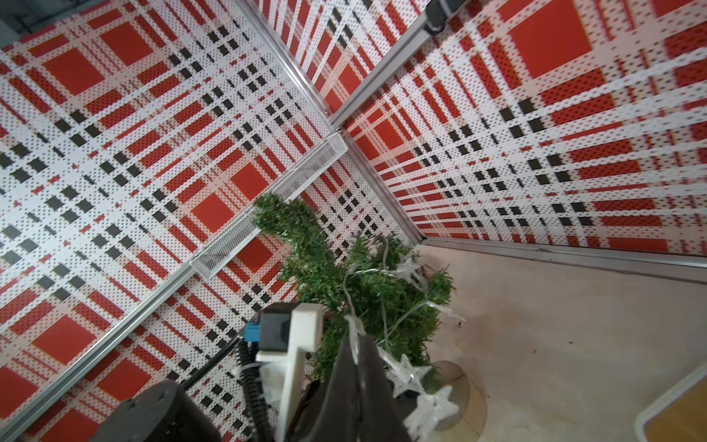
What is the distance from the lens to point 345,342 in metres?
0.09

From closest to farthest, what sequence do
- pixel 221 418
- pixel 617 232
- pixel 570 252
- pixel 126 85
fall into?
pixel 617 232 → pixel 570 252 → pixel 126 85 → pixel 221 418

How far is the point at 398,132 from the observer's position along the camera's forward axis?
1.993 ft

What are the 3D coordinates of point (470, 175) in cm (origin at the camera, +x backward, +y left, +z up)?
(-55.5, -25.6, 8.7)

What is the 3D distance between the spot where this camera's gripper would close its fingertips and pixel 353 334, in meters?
0.008

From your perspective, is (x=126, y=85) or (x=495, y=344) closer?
(x=495, y=344)

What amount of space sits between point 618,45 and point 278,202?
1.351 feet

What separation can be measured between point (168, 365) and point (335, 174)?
2.025 feet

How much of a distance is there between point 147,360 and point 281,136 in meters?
0.60

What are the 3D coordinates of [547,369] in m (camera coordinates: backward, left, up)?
(-0.354, -0.275, -0.203)

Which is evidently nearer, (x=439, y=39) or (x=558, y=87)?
(x=558, y=87)

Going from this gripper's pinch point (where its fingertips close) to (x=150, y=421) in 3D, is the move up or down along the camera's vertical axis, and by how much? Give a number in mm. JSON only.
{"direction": "down", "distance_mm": 72}

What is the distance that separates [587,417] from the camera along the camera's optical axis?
0.968 feet

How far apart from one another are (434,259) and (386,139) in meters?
0.34

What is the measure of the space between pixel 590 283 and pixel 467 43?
1.320 ft

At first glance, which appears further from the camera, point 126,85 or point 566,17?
point 126,85

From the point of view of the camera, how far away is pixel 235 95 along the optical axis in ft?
2.14

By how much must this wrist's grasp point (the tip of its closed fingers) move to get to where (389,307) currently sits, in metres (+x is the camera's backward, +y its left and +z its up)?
(-0.180, -0.036, -0.043)

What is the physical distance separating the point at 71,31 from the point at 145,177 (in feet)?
0.99

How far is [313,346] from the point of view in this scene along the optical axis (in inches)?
7.64

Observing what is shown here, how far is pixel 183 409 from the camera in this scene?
168 mm

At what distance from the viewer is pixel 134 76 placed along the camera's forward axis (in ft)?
1.84

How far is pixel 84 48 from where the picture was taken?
1.722ft

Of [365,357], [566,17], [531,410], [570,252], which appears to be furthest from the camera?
[570,252]

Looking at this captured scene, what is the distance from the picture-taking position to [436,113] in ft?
1.63

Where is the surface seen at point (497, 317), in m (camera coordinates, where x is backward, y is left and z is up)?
(-0.459, -0.263, -0.174)

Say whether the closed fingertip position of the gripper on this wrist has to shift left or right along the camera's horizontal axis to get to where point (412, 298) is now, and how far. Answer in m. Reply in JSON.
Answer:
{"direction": "right", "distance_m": 0.065}
